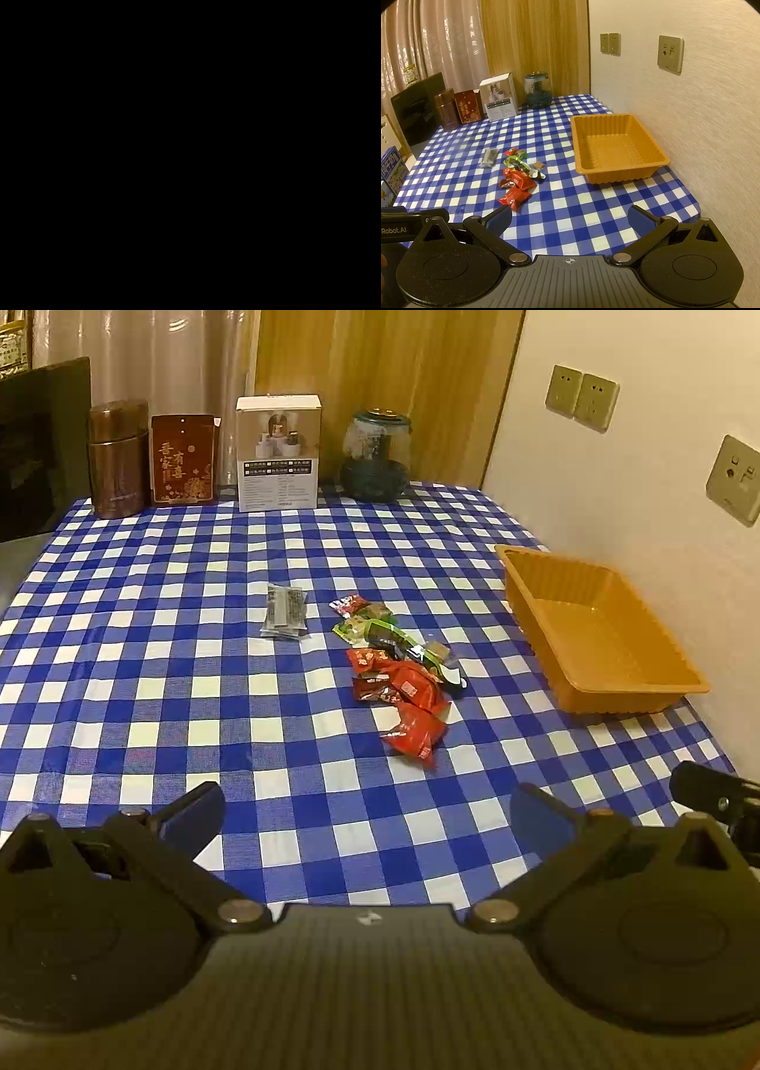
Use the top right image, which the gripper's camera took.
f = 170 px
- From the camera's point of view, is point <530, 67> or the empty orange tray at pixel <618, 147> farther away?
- It's point <530, 67>.
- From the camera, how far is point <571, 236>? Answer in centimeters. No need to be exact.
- Close to 31 cm.
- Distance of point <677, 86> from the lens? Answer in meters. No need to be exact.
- The depth is 0.33 m.
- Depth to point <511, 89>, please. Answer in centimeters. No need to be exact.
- Its depth is about 69 cm.
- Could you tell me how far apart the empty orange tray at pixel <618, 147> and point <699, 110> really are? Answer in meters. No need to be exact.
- That's roughly 0.27 m.
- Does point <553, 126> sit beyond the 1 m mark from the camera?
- no
